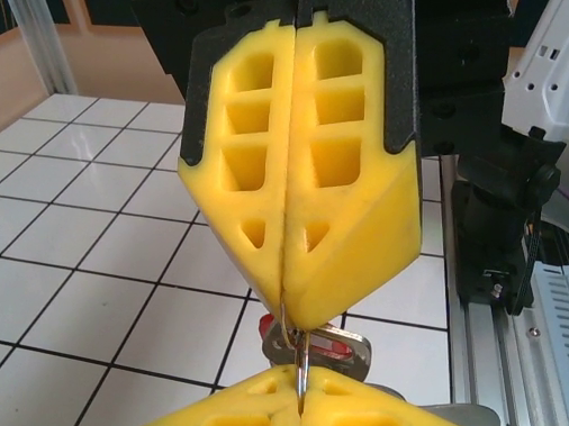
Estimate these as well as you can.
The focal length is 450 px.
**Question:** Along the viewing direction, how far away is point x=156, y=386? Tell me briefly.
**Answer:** Relative to the camera, point x=156, y=386 sits at a depth of 38.3cm.

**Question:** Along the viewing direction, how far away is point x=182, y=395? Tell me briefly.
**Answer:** Relative to the camera, point x=182, y=395 sits at a depth of 37.6cm.

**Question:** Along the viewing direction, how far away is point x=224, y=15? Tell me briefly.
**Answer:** Relative to the camera, point x=224, y=15 sits at a depth of 12.5cm.

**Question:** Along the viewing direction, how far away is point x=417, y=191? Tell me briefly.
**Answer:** Relative to the camera, point x=417, y=191 sits at a depth of 9.1cm.

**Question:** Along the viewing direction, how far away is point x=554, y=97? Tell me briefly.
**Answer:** Relative to the camera, point x=554, y=97 sits at a depth of 37.8cm.

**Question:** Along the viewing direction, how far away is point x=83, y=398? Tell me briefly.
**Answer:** Relative to the camera, point x=83, y=398 sits at a depth of 37.6cm.

